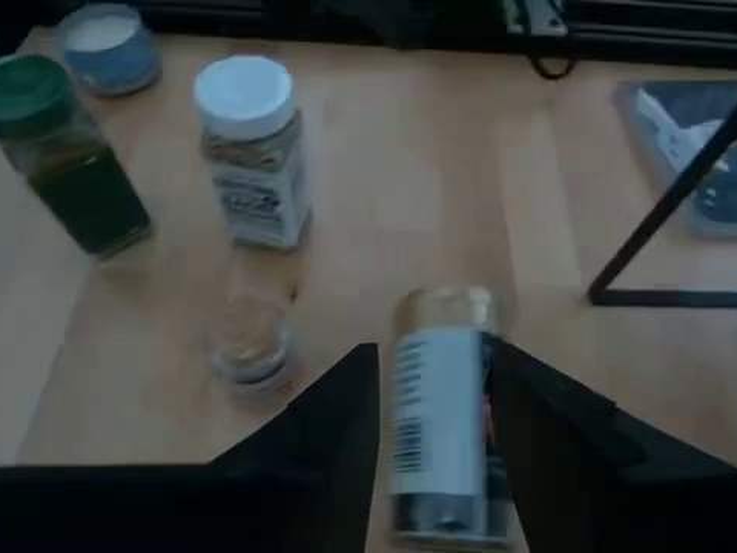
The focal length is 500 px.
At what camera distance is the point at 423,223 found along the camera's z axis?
1.080ft

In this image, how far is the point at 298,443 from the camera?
63 mm

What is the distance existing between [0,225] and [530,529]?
360 mm

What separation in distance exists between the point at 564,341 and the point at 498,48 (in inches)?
10.52

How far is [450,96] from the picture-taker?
39.5 cm

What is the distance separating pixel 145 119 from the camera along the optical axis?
1.223 ft

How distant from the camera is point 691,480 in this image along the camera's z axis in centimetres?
4.5

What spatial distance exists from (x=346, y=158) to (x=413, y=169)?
0.049 m

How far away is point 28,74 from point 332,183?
175 mm

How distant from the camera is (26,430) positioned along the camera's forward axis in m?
0.256

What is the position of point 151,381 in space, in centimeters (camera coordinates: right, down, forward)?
(-11.6, 5.6, 27.0)

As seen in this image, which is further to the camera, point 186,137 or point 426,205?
point 186,137

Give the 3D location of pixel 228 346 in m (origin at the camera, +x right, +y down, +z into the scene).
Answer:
(-0.060, 0.030, 0.218)

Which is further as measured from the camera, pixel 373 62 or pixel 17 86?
pixel 373 62

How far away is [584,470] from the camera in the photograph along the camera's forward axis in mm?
63

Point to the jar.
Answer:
(439, 415)

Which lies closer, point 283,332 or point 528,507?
point 528,507

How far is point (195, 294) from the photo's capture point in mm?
298
